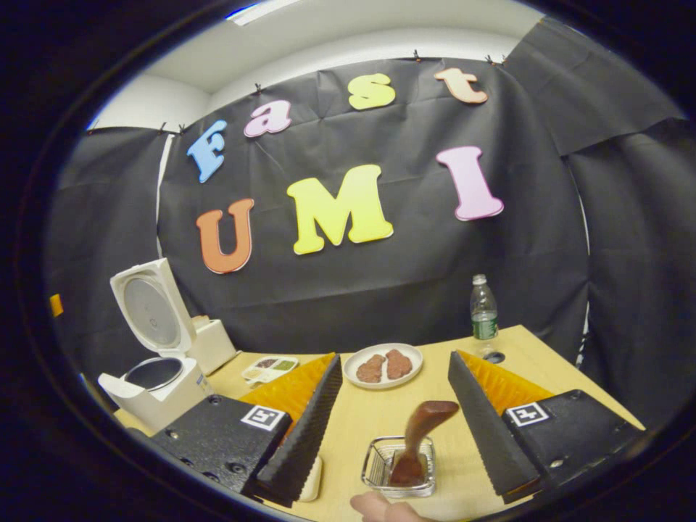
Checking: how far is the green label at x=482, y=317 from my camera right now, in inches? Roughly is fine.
Estimated at 16in.
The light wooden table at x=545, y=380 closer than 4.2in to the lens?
nope
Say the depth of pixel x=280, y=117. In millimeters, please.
About 788mm.
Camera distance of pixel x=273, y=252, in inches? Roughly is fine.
Roughly 32in.
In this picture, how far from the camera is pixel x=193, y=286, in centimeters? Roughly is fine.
87cm from the camera.
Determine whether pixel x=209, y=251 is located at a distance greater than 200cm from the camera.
nope
